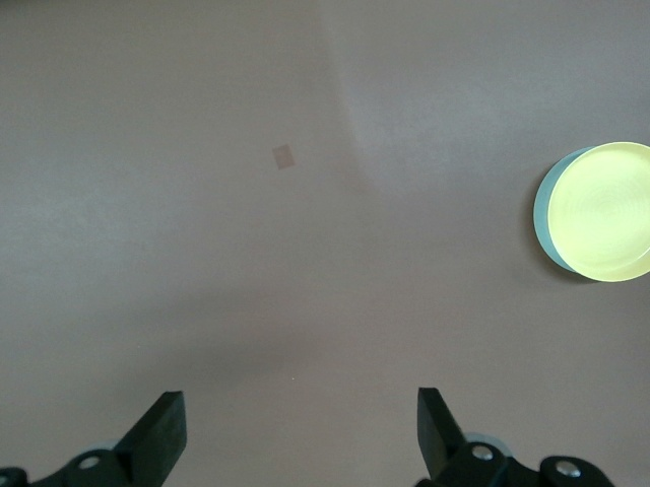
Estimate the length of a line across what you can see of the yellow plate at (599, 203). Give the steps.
True span ~ 18.3 cm
Edge pixels: (599, 146), (599, 279)
Apparent span = 279 - 146 = 133 px
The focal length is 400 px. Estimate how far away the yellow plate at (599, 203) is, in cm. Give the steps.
Depth = focal length * true span / apparent span = 400 * 18.3 / 133 = 55.0 cm
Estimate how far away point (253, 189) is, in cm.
54.5
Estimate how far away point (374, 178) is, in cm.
54.5
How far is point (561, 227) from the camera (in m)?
0.550
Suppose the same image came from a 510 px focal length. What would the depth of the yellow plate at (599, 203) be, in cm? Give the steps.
Depth = focal length * true span / apparent span = 510 * 18.3 / 133 = 70.2 cm
